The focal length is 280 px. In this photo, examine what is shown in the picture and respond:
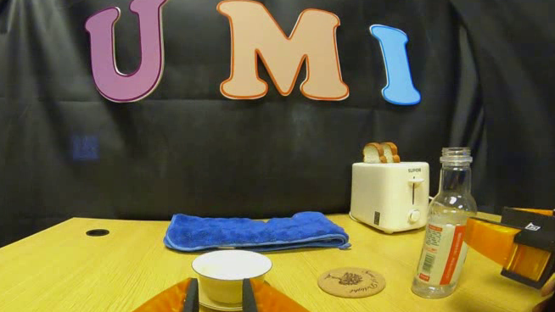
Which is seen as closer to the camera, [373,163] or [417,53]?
[373,163]

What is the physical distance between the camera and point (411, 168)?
1.572ft

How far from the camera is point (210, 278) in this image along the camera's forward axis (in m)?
0.223

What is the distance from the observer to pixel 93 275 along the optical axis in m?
0.273

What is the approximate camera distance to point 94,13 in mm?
517

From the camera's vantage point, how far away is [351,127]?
69.6 centimetres

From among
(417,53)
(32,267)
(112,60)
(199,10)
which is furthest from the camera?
(417,53)

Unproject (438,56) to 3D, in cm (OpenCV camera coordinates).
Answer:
(59.2, -39.3, 78.3)

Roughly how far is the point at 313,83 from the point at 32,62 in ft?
2.523

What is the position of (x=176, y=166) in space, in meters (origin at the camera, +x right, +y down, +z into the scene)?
(-0.239, 0.028, 0.609)

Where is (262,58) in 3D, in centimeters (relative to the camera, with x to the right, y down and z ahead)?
(-2.7, -26.8, 61.6)

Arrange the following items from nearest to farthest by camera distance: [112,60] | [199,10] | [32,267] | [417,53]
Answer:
[32,267], [112,60], [199,10], [417,53]

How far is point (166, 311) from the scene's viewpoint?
9.7 cm

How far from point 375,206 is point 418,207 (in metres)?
0.100

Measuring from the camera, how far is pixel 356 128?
0.699 meters

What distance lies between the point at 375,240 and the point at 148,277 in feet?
1.358

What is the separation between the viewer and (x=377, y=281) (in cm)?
30.6

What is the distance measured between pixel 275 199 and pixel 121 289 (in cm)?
45.8

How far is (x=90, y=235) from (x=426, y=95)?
100.8cm

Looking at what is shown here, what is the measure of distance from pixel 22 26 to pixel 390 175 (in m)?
1.042

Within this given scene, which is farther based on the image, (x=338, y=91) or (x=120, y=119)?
(x=338, y=91)

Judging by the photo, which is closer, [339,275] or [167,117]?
[339,275]

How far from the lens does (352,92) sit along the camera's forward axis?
2.270 feet
